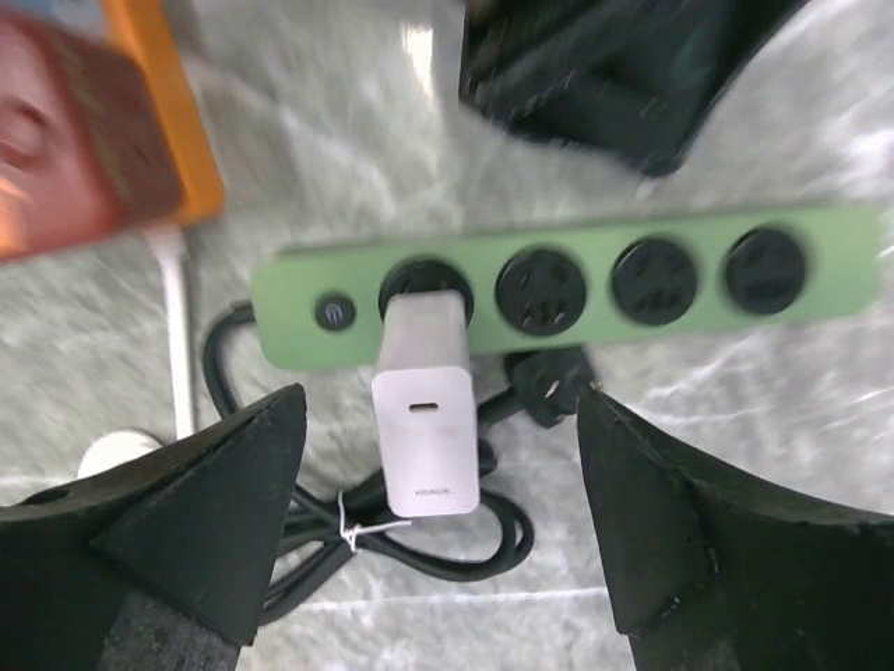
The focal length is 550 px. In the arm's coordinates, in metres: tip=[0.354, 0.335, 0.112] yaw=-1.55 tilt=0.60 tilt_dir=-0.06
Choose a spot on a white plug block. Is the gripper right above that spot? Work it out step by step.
White plug block: at (423, 394)
Going straight down, the gripper lands at: (437, 388)
Offset right in the image ~ -0.004 m
Offset up in the image ~ -0.003 m
Image right, in the arm's axes = (cos(yaw), sin(yaw)) = (cos(-1.55), sin(-1.55)) = (0.021, -1.000)
Image up, in the arm's axes = (-sin(yaw), cos(yaw)) = (1.000, 0.021)
Move = offset right * image right + offset up * image up = -0.004 * (0.021, -1.000) + (-0.003) * (1.000, 0.021) = (-0.003, 0.004) m
Target = tip + move = (0.354, 0.335) + (-0.003, 0.004) = (0.351, 0.339) m
Distance to move = sqrt((-0.003)**2 + 0.004**2) = 0.005 m
Lined up (within 0.02 m)? 0.005 < 0.02, so yes
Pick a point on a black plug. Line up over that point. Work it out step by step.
Black plug: at (548, 380)
Going straight down, the gripper lands at: (437, 388)
Offset right in the image ~ 0.045 m
Offset up in the image ~ -0.022 m
Image right, in the arm's axes = (cos(yaw), sin(yaw)) = (cos(-1.55), sin(-1.55)) = (0.021, -1.000)
Image up, in the arm's axes = (-sin(yaw), cos(yaw)) = (1.000, 0.021)
Move = offset right * image right + offset up * image up = 0.045 * (0.021, -1.000) + (-0.022) * (1.000, 0.021) = (-0.021, -0.045) m
Target = tip + move = (0.354, 0.335) + (-0.021, -0.045) = (0.333, 0.290) m
Distance to move = sqrt((-0.021)**2 + (-0.045)**2) = 0.050 m
Already lined up (within 0.02 m)? 0.050 >= 0.02, so no
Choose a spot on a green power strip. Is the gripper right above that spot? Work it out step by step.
Green power strip: at (840, 238)
Going straight down, the gripper lands at: (437, 388)
Offset right in the image ~ 0.160 m
Offset up in the image ~ 0.035 m
Image right, in the arm's axes = (cos(yaw), sin(yaw)) = (cos(-1.55), sin(-1.55)) = (0.021, -1.000)
Image up, in the arm's axes = (-sin(yaw), cos(yaw)) = (1.000, 0.021)
Move = offset right * image right + offset up * image up = 0.160 * (0.021, -1.000) + 0.035 * (1.000, 0.021) = (0.038, -0.159) m
Target = tip + move = (0.354, 0.335) + (0.038, -0.159) = (0.392, 0.176) m
Distance to move = sqrt(0.038**2 + (-0.159)**2) = 0.163 m
Lined up (within 0.02 m)? 0.163 >= 0.02, so no
